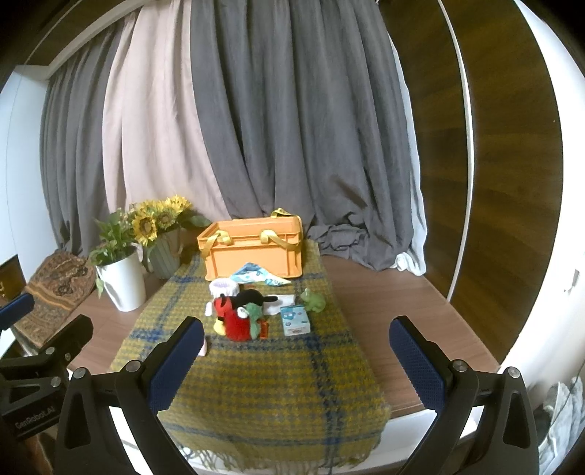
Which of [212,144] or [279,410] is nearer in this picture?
[279,410]

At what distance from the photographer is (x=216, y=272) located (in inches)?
24.55

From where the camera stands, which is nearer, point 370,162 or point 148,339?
point 148,339

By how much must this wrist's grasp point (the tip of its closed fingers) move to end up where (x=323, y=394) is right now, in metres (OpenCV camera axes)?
(0.041, 0.180, 0.161)

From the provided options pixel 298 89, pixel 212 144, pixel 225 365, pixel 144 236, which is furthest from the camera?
pixel 212 144

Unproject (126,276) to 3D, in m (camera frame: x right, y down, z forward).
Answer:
(-0.437, 0.064, 0.461)

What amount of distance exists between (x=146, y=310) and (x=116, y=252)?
179 millimetres

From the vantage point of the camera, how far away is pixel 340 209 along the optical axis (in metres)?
0.75

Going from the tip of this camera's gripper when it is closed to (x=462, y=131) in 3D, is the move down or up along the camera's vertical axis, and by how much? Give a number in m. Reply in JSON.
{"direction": "up", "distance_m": 0.305}

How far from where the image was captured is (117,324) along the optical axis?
0.43m

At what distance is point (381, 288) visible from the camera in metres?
0.57

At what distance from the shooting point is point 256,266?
612 mm

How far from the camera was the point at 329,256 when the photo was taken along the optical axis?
2.548 feet

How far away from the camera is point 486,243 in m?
0.34

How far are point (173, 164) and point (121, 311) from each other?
0.52 m

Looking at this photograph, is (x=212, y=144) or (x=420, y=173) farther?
(x=212, y=144)

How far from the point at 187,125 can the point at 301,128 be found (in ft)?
1.35

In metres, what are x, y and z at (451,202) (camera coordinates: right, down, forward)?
(0.382, -0.118, 0.446)

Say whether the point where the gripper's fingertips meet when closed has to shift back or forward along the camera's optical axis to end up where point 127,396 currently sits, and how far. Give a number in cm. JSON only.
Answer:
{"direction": "back", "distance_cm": 8.4}

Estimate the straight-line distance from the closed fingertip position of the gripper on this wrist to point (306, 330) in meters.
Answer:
0.31

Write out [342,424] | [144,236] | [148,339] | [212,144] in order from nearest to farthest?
[342,424] → [148,339] → [144,236] → [212,144]

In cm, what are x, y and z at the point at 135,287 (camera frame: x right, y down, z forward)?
(-43.3, 9.7, 49.5)

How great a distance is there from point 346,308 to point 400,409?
0.897ft

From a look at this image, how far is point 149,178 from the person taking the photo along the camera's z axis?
2.154 ft

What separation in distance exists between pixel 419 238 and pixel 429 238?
0.04 m

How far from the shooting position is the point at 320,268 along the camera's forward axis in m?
0.69

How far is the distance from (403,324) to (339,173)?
24.37 inches
